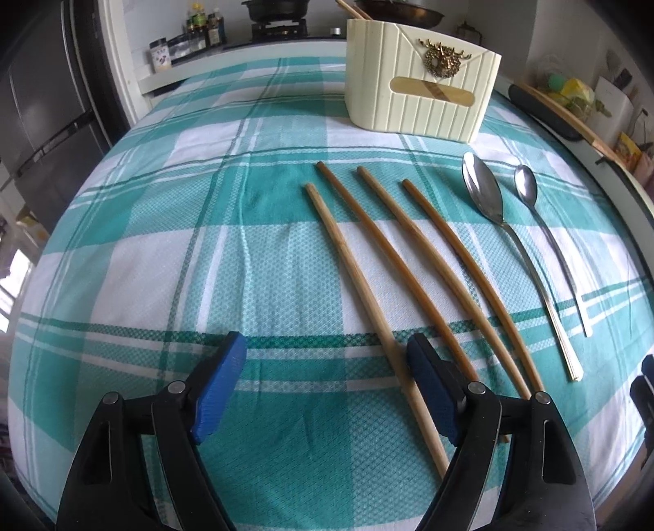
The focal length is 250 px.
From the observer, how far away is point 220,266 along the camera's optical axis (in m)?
0.14

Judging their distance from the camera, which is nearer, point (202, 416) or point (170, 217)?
point (202, 416)

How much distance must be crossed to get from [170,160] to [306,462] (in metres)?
0.29

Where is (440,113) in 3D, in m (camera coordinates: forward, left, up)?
(0.212, -0.123, 0.168)

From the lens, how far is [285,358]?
0.12 meters

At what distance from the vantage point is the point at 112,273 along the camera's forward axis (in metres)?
0.14

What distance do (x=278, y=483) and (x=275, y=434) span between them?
0.03 meters

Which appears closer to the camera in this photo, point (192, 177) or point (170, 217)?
point (170, 217)

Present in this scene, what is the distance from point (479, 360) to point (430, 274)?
0.06 meters

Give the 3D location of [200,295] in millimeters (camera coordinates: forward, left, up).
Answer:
(133, 72, -14)

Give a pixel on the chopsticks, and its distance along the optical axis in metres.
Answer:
(401, 265), 0.140 metres

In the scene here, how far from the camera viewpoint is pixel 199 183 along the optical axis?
190mm

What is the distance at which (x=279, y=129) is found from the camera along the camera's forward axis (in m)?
0.24

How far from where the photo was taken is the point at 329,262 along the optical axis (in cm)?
14.6

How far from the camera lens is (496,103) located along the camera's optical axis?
38.6 centimetres

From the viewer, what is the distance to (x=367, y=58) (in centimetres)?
17.3

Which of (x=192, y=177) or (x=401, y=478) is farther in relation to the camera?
(x=192, y=177)

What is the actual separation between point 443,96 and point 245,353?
0.936ft
